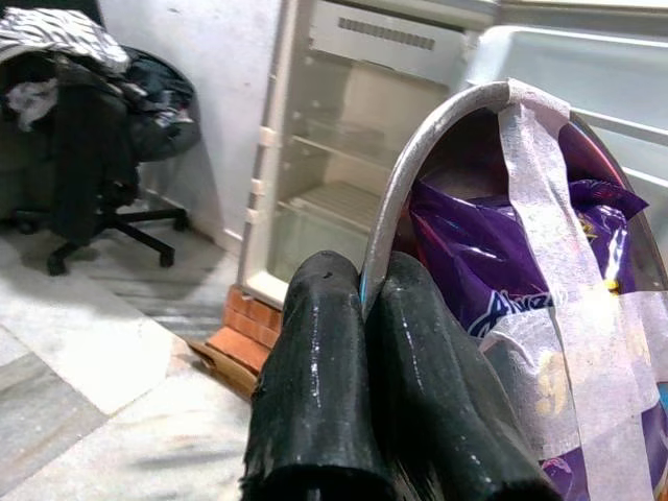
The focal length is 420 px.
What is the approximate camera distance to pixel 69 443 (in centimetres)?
88.0

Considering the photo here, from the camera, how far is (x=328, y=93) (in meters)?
1.073

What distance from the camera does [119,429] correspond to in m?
0.929

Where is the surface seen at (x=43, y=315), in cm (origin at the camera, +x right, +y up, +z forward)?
(-79.8, -19.2, 116.6)

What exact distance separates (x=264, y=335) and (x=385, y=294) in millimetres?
1121

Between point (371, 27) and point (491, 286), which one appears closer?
point (491, 286)

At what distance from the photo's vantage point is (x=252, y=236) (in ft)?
3.410

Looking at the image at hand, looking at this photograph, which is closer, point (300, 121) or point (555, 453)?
point (555, 453)

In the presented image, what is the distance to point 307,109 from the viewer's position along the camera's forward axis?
3.334 feet

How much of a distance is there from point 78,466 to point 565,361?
1.020 metres

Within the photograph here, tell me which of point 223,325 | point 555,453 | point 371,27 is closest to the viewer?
point 555,453

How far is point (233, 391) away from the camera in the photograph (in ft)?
3.551

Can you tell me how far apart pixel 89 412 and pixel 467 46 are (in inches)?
43.32

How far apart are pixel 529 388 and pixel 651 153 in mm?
483

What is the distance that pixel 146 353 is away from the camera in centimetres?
113.2

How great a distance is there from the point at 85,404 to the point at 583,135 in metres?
1.114

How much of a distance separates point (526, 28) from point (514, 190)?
0.587 metres

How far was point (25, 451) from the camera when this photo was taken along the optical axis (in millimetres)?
851

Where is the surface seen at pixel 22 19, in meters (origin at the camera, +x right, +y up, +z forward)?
(-0.821, 0.601, 1.126)

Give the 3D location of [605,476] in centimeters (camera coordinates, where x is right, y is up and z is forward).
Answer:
(6.7, -5.7, 10.4)

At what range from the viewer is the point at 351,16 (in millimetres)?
861

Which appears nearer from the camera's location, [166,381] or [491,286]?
[491,286]

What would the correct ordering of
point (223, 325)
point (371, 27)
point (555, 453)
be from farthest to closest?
point (223, 325)
point (371, 27)
point (555, 453)
